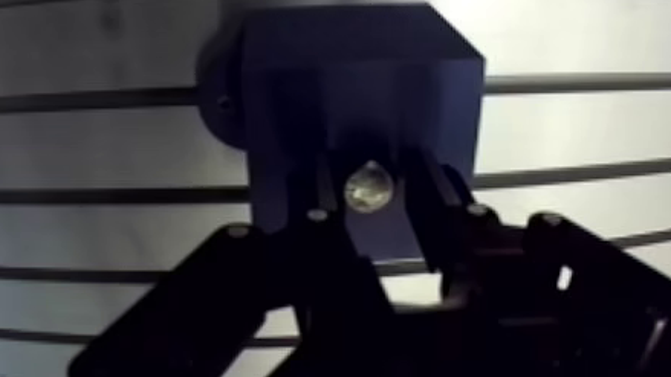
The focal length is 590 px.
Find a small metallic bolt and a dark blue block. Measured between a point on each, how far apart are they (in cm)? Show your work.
Small metallic bolt: at (370, 182), depth: about 17.6 cm
Dark blue block: at (359, 72), depth: about 17.2 cm
Difference across the image: about 3.3 cm
Depth difference = 17.6 - 17.2 = 0.4 cm
Straight-line distance = sqrt(difference across the image^2 + depth difference^2) = sqrt(3.3^2 + 0.4^2) = 3.3 cm
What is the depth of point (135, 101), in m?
0.257
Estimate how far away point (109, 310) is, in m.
0.303
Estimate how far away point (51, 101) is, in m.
0.257
